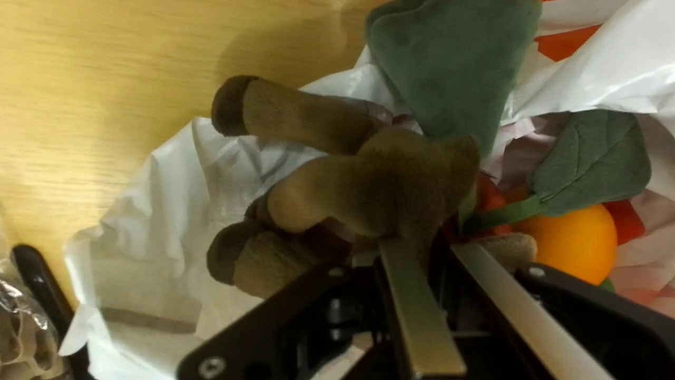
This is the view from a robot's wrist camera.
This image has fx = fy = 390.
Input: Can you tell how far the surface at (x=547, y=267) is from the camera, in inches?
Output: About 4.9 in from the camera.
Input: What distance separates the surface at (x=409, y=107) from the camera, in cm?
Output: Maybe 15.9 cm.
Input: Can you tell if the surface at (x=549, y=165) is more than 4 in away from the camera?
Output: Yes
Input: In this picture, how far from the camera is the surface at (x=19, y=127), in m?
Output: It's 0.210 m away.
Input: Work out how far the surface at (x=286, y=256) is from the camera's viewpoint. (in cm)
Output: Estimated at 13.8 cm.
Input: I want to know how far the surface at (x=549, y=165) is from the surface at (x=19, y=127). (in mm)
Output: I'd say 270 mm.
